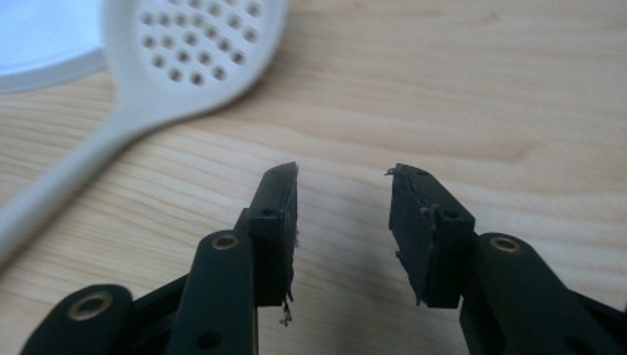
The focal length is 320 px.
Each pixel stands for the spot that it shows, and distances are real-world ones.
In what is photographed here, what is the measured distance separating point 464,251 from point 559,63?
0.16 meters

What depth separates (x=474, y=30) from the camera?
7.46 inches

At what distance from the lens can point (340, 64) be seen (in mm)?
182

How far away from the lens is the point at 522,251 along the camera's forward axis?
6.6 centimetres

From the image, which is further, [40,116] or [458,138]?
[40,116]

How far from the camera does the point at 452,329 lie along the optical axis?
10.4 centimetres

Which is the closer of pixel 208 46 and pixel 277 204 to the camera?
pixel 277 204

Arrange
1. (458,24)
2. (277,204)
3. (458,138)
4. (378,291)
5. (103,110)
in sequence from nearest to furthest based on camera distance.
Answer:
(277,204) → (378,291) → (458,138) → (103,110) → (458,24)

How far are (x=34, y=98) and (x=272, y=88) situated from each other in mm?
140

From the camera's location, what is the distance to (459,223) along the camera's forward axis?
7.0cm

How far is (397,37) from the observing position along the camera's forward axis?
0.19 metres

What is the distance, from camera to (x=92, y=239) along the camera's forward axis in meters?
0.13

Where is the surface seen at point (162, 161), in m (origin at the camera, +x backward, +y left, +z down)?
(-0.152, 0.071, -0.008)

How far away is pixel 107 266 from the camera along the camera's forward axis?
126 mm

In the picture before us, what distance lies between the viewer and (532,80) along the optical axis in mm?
165

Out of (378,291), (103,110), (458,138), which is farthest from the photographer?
(103,110)

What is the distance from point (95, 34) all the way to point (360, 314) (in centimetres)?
21.8

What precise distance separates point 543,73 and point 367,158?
0.354 feet

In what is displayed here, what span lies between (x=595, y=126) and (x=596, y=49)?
0.06 metres

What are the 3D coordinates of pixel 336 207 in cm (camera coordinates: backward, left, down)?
(-13.4, -1.0, 1.2)

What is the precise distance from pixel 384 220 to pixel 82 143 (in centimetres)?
15.3

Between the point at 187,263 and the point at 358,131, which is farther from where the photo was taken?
the point at 358,131

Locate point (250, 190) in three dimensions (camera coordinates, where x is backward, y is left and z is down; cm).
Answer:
(-14.0, 2.7, 0.6)
